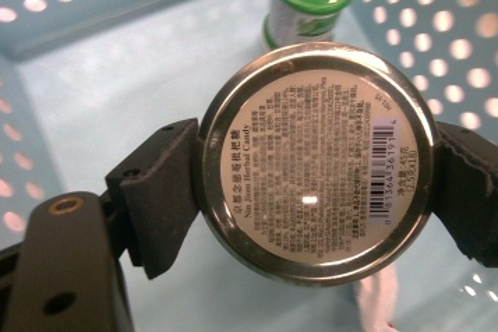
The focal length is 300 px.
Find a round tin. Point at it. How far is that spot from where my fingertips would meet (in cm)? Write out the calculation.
Where the fingertips would meet: at (304, 154), depth ≈ 10.8 cm
Round tin: at (318, 136), depth ≈ 7.5 cm
Forward = object depth - fingertip depth = 7.5 - 10.8 = -3.3 cm
Right of the fingertips ≈ 0.2 cm
Down from the fingertips ≈ -0.3 cm
Distance = √(forward² + right² + down²) = √((-3.3)² + 0.2² + (-0.3)²) = 3.3 cm
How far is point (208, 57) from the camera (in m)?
0.175
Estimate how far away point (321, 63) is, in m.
0.073
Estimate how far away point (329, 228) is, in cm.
7.8
